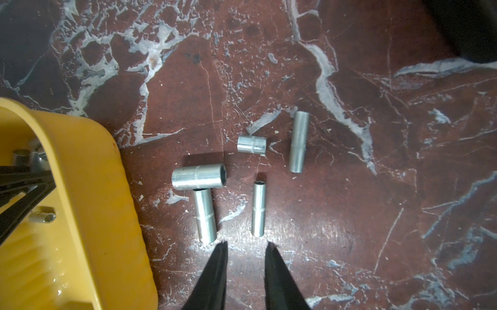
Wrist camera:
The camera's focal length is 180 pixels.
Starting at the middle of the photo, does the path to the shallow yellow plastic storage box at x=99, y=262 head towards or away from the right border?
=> away from
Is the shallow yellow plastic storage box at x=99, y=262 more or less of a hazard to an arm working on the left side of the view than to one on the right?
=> more
